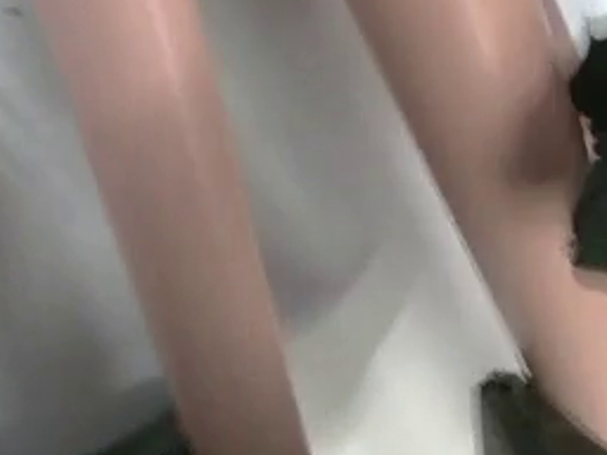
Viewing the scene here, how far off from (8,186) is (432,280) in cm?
9.2

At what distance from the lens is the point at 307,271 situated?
0.15 metres

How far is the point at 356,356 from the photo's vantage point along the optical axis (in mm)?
168

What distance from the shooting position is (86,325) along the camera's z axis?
0.12m

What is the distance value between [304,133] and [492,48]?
54mm

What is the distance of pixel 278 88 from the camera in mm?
138

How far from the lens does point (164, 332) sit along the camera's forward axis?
0.10 meters

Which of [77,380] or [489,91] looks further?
[77,380]

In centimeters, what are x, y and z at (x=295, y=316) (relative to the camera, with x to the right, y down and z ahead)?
(-0.1, 1.5, 15.3)

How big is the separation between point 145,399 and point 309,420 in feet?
0.12

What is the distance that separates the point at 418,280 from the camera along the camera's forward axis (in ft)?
0.58

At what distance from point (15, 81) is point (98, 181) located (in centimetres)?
2.0

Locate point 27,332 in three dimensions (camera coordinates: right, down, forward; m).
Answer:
(-0.034, 0.013, 0.118)

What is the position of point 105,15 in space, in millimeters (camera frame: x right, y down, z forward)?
(-17, -19, 86)

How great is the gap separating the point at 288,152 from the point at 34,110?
0.139 feet

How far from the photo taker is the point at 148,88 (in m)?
0.09

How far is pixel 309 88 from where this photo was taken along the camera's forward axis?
0.468ft

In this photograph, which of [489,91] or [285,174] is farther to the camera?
[285,174]

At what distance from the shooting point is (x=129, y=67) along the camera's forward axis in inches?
3.50
